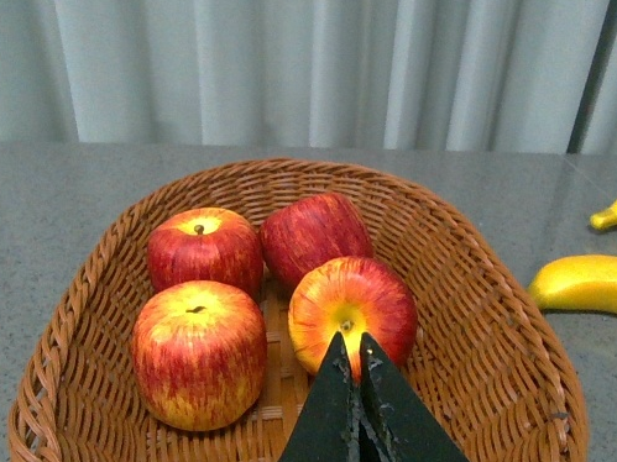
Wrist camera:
### am i right that the spot at 11,360 is further from camera than the spot at 592,178
Format: JSON
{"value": false}

### Give the 3D distance separating the spot at 145,63 and the spot at 11,360. Report lengths in cm. Format: JSON
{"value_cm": 44.1}

### Give the depth of the spot at 15,54 relative to the camera. Report lengths in cm. Format: JSON
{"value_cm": 60.4}

### Camera distance of the spot at 15,182, in cm? Format: JSON
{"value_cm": 53.0}

### Identify whichever of the spot at 145,63 and the spot at 191,297 lies farther from the camera. Format: JSON
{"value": "spot at 145,63"}

### Please give distance of the spot at 15,54 from the spot at 601,344. Report lengths in cm. Format: JSON
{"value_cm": 69.1}

